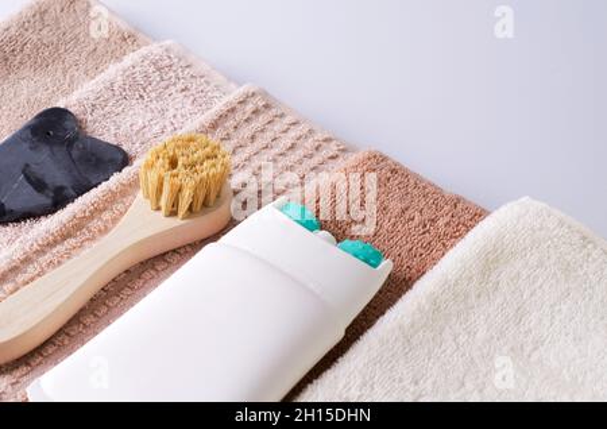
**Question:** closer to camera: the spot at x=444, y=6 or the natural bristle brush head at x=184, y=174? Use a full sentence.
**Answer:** Of the natural bristle brush head at x=184, y=174 and the spot at x=444, y=6, the one nearer the lens is the natural bristle brush head at x=184, y=174.

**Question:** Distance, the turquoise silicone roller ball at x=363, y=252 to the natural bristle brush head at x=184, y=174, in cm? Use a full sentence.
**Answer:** Going straight from the turquoise silicone roller ball at x=363, y=252 to the natural bristle brush head at x=184, y=174 covers 11 cm.

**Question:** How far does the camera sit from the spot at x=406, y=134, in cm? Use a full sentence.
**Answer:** The spot at x=406, y=134 has a depth from the camera of 88 cm.

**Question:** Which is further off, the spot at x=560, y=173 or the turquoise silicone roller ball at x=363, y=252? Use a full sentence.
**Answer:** Of the spot at x=560, y=173 and the turquoise silicone roller ball at x=363, y=252, the one sitting further away is the spot at x=560, y=173.

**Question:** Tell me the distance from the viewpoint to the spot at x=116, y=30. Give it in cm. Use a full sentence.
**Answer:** The camera is separated from the spot at x=116, y=30 by 89 cm.

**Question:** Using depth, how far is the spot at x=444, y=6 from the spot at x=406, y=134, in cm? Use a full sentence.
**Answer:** The distance of the spot at x=444, y=6 from the spot at x=406, y=134 is about 14 cm.

